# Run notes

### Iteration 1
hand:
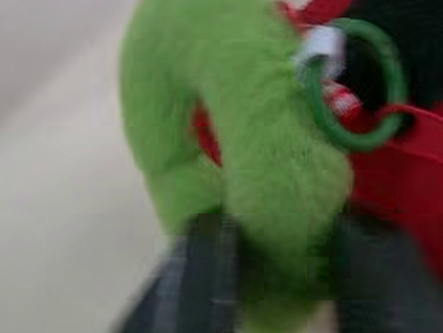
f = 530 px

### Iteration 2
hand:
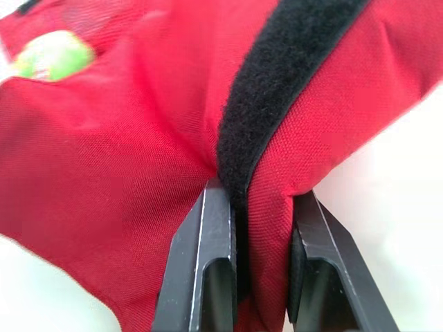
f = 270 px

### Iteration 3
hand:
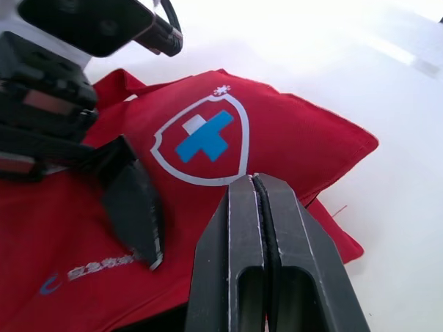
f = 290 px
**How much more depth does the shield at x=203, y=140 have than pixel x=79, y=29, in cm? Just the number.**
2.5

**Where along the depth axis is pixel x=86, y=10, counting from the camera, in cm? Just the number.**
11.5

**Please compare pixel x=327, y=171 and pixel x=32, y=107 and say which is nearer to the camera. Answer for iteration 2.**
pixel x=327, y=171

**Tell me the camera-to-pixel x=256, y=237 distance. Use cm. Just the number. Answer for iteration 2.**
6.5

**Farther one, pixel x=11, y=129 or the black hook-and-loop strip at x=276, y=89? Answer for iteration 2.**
pixel x=11, y=129

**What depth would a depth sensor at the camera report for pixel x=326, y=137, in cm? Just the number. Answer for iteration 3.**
12.2

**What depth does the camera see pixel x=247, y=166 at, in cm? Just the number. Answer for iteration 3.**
12.9

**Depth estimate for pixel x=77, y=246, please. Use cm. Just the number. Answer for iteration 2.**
10.1

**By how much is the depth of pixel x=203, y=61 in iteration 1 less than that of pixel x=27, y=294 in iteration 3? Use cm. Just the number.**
3.6

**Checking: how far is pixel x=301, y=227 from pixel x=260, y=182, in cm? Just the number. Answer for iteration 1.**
1.0

